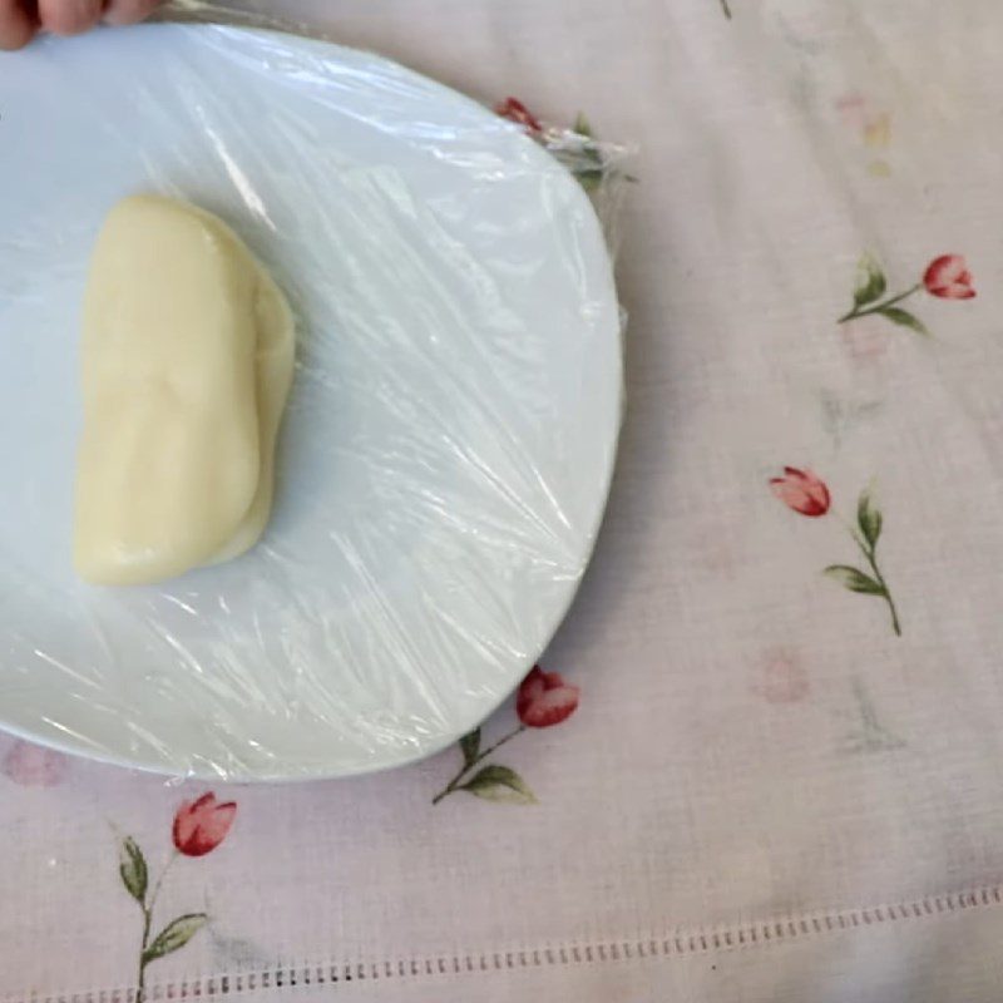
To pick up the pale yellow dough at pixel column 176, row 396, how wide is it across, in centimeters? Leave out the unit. 6.4
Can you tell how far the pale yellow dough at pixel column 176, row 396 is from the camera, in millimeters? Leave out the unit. 537
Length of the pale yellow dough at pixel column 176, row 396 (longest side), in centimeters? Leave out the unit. 12.0
